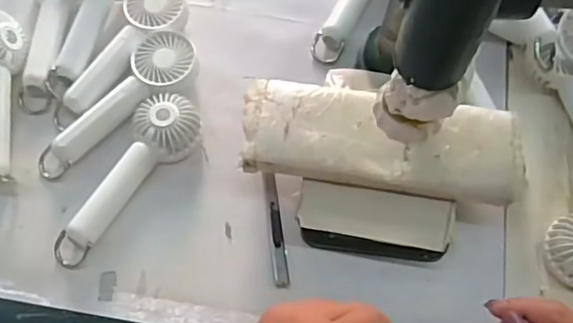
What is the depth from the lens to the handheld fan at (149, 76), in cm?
49.1
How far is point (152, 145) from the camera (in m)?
0.454
